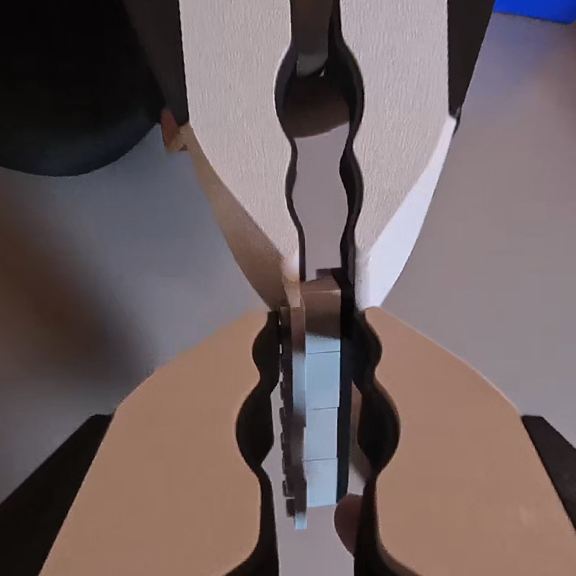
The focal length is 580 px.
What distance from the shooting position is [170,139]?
0.207 metres

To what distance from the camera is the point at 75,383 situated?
19.6cm

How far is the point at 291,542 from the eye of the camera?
7.61 inches

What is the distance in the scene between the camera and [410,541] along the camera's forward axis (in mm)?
69

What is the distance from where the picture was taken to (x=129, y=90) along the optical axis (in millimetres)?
250

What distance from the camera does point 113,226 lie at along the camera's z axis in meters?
0.234

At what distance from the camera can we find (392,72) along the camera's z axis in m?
0.145

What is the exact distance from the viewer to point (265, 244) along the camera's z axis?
140 millimetres

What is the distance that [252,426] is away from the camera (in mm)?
95
